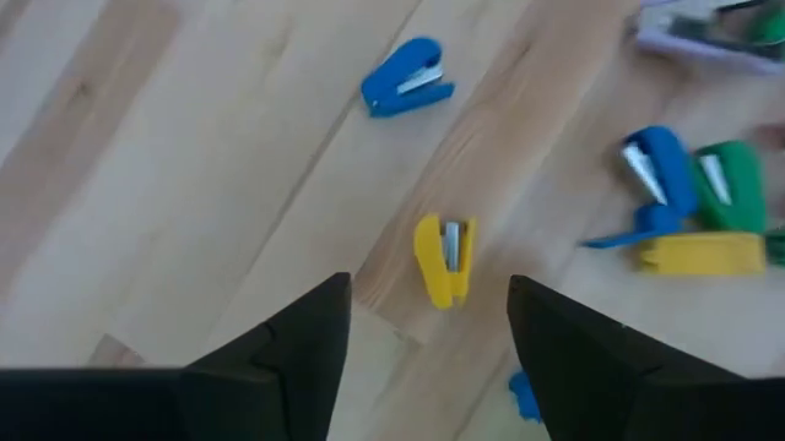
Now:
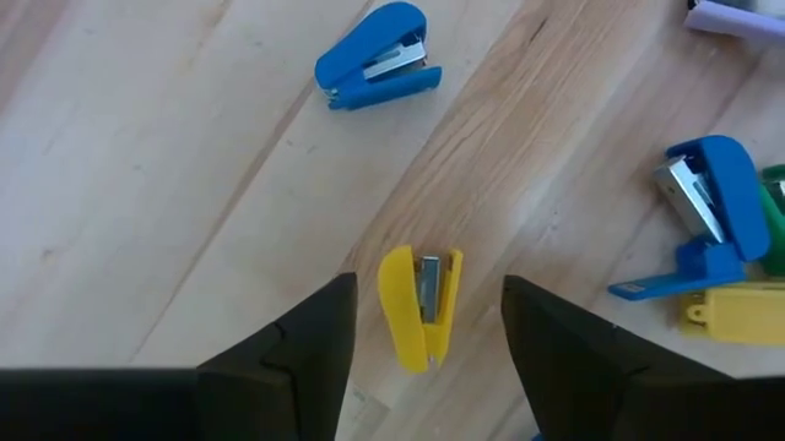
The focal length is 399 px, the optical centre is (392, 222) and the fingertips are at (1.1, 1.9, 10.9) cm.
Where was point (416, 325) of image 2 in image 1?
[443, 273]
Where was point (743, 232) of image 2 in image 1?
[679, 196]
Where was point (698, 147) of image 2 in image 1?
[642, 136]
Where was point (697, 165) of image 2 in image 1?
[645, 149]
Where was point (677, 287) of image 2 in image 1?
[634, 237]
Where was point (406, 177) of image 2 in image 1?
[429, 165]
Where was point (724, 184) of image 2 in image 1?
[663, 162]
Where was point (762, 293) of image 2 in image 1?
[696, 238]
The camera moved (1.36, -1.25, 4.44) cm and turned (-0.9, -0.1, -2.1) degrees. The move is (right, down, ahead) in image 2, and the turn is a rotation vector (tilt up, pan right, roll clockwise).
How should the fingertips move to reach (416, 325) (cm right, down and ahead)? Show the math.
Match in image 1: (443, 273)
Lens distortion: small
Without the rotation = (443, 273) rotated by (0.9, 0.1, 2.1) degrees = (442, 268)
Disparity in y = 268 − 325 = -57 px
Pixels from centre = 268 − 222 = 46 px
Depth = (focal length × move down − pixels from centre × move ahead) ÷ disparity = (399 × (-1.25) − 46 × 4.44) ÷ (-57) = (-498.75 − 204.24) ÷ (-57) = -702.99 ÷ (-57) = 12.3 cm
Right of the camera = (x − centre x) × depth ÷ focal length = (416 − 392) × 12.3 ÷ 399 = 0.7 cm
Down from the camera = (y − centre y) × depth ÷ focal length = (325 − 222) × 12.3 ÷ 399 = 3.2 cm
From the fingertips = (right, down, depth) − fingertips = (0.7, 3.2, 12.3) − (1.1, 1.9, 10.9) = (-0.4, 1.3, 1.4) cm
Is that point where the fingertips would close? maybe
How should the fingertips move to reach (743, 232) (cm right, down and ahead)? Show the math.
Match in image 1: (679, 196)
Lens distortion: small
Without the rotation = (679, 196) rotated by (0.9, 0.1, 2.1) degrees = (681, 200)
Disparity in x = 681 − 743 = -62 px
Pixels from centre = 681 − 392 = 289 px
Depth = (focal length × move right − pixels from centre × move ahead) ÷ disparity = (399 × 1.36 − 289 × 4.44) ÷ (-62) = (542.64 − 1283.16) ÷ (-62) = -740.52 ÷ (-62) = 11.9 cm
Right of the camera = (x − centre x) × depth ÷ focal length = (743 − 392) × 11.9 ÷ 399 = 10.5 cm
Down from the camera = (y − centre y) × depth ÷ focal length = (232 − 222) × 11.9 ÷ 399 = 0.3 cm
From the fingertips = (right, down, depth) − fingertips = (10.5, 0.3, 11.9) − (1.1, 1.9, 10.9) = (9.4, -1.6, 1.0) cm
Is that point where the fingertips would close? no
